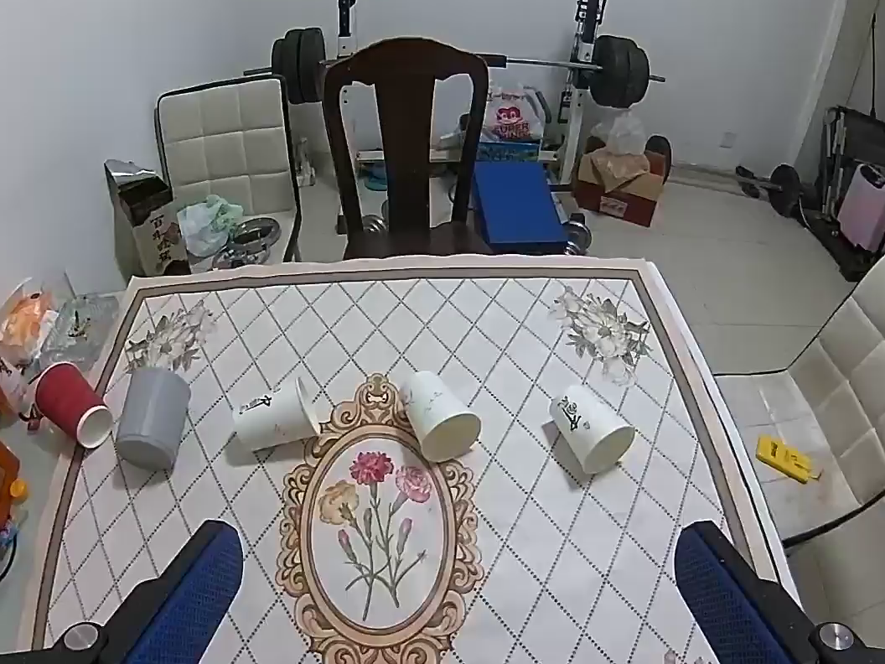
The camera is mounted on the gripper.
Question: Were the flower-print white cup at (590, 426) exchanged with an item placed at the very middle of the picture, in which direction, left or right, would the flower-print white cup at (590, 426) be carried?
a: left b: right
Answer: a

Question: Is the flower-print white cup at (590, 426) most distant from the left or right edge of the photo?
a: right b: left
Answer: b

